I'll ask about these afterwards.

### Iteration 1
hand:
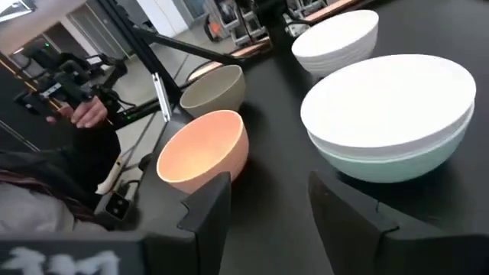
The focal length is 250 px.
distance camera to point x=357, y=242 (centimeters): 6.7
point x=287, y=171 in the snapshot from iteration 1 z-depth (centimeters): 34.7
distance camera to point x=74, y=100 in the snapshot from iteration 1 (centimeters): 62.1

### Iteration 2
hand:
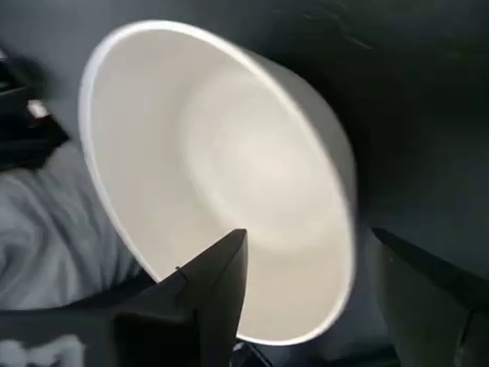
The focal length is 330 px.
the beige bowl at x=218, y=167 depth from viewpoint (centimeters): 23.8
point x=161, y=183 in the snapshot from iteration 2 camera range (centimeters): 23.4
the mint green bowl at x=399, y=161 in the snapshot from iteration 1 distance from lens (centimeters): 20.6
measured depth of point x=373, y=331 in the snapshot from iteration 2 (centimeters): 22.5
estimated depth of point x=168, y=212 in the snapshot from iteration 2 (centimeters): 23.4
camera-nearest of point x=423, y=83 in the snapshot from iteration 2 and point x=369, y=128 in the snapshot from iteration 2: point x=423, y=83 in the snapshot from iteration 2
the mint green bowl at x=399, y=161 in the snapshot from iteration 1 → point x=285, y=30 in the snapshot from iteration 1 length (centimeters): 54.7
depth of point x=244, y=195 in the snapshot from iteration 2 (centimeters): 23.2
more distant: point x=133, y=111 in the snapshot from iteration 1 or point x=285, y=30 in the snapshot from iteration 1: point x=133, y=111 in the snapshot from iteration 1
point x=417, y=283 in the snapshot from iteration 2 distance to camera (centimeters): 7.0
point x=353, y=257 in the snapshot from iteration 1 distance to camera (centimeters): 7.0
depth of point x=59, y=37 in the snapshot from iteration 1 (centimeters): 350.2
